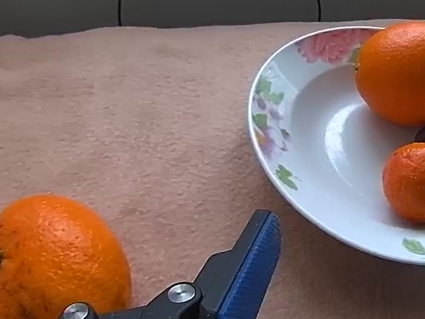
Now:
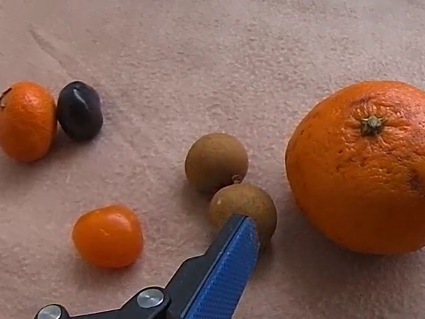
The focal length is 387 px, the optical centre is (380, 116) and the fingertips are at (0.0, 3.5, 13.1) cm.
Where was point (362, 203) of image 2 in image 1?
out of view
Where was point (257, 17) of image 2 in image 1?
[5, 120]
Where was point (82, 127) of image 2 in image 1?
out of view
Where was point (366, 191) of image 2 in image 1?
out of view
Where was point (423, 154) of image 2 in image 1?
[25, 288]
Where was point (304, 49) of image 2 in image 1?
[37, 147]
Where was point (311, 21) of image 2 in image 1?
[48, 111]
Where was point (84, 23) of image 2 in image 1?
out of view
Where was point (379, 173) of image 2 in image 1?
[0, 307]
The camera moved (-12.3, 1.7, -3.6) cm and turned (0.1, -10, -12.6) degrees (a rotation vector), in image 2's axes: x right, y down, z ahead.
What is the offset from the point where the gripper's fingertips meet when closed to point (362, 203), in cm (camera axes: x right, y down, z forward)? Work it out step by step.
In image 1: out of view, so can't triangulate
Estimated depth ≈ 12.3 cm
Right of the camera = (x − centre x) × depth ÷ focal length = (362 − 380) × 12.3 ÷ 387 = -0.6 cm
Down from the camera = (y − centre y) × depth ÷ focal length = (203 − 116) × 12.3 ÷ 387 = 2.8 cm
Offset = (right, down, depth) − fingertips = (-0.6, 2.8, 12.3) − (0.0, 3.5, 13.1) = (-0.6, -0.7, -0.8) cm
Would closing now pinch that exact spot? yes
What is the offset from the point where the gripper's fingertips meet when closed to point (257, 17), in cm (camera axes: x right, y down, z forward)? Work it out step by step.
In image 1: (5, 120)
Lens distortion: too large to triangulate
Estimated depth ≈ 23.1 cm
Right of the camera ≈ -7.8 cm
Down from the camera ≈ -6.2 cm
Offset = (right, down, depth) − fingertips = (-7.8, -6.2, 23.1) − (0.0, 3.5, 13.1) = (-7.8, -9.7, 10.0) cm
Would closing now pinch that exact spot? no
